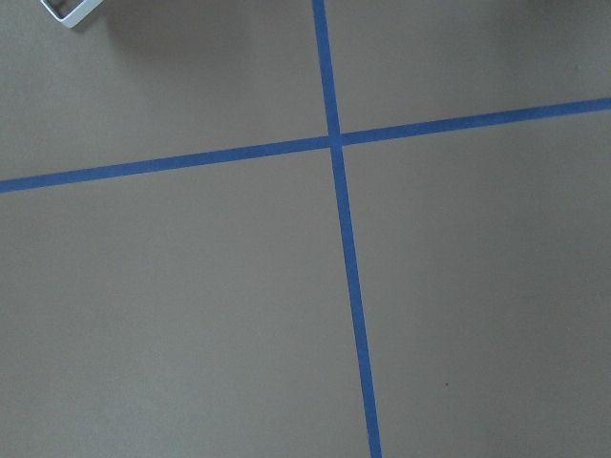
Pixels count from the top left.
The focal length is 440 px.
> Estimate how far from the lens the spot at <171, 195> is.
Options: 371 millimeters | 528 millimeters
371 millimeters
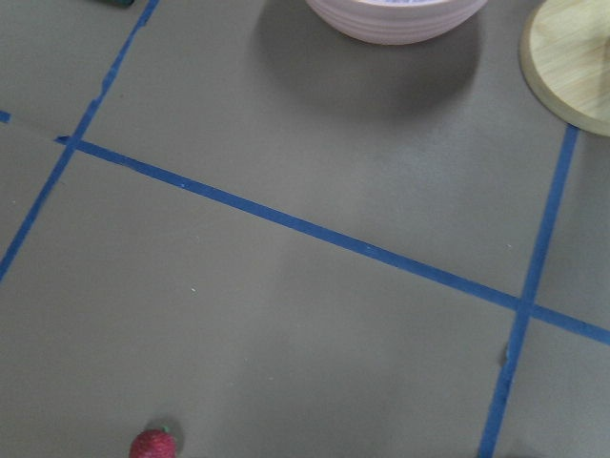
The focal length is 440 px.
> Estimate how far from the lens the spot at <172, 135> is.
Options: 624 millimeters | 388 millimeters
388 millimeters
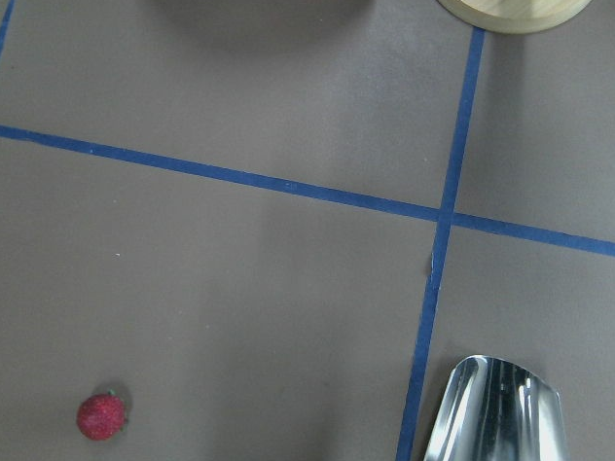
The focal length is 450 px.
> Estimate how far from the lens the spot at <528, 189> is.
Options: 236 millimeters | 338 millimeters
338 millimeters
